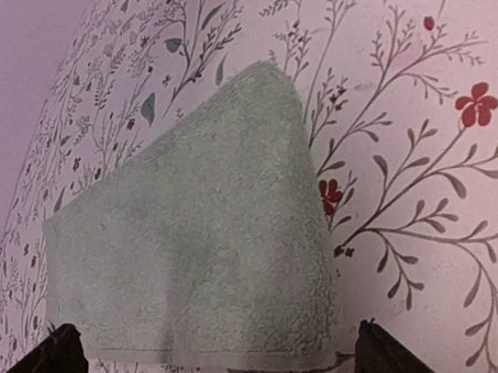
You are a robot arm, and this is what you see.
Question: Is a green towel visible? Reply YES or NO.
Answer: YES

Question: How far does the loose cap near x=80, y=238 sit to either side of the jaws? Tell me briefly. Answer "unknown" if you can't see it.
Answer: unknown

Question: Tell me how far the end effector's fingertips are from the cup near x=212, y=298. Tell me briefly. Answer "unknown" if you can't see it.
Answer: unknown

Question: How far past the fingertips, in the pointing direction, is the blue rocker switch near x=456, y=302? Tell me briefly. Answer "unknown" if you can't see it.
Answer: unknown

